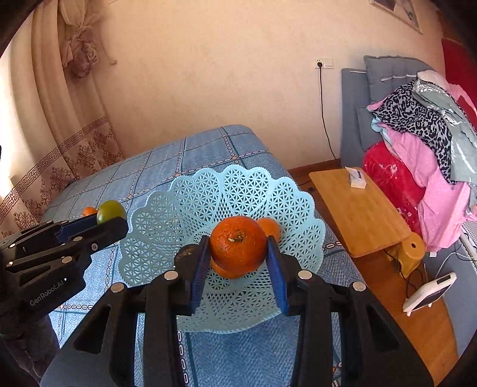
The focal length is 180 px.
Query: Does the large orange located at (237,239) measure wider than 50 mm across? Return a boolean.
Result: False
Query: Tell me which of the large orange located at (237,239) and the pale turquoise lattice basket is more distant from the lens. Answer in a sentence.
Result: Comparing the large orange located at (237,239) with the pale turquoise lattice basket, the object at greater depth is the pale turquoise lattice basket.
